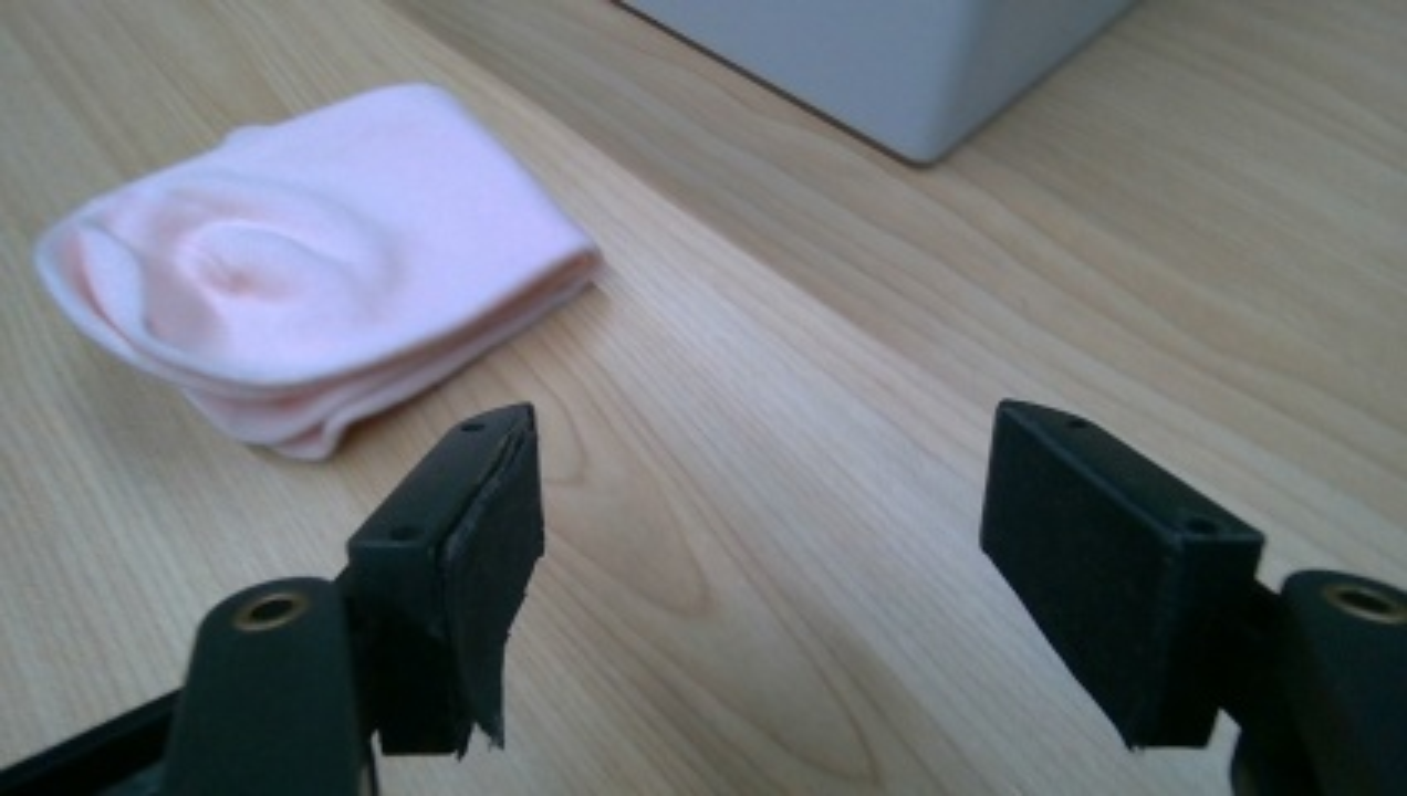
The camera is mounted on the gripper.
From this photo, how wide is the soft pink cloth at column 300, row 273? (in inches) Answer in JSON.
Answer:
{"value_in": 3.6}
